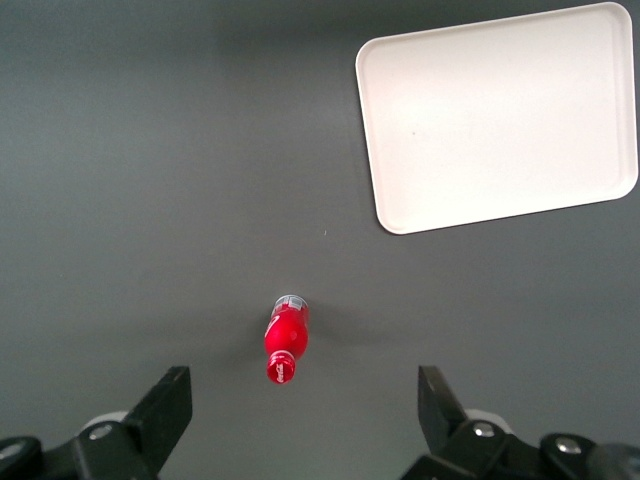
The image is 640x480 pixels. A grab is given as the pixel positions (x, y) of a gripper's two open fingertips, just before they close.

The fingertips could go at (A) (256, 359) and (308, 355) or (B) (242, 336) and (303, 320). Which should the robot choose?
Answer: A

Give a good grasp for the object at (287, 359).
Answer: [[259, 355], [305, 361]]

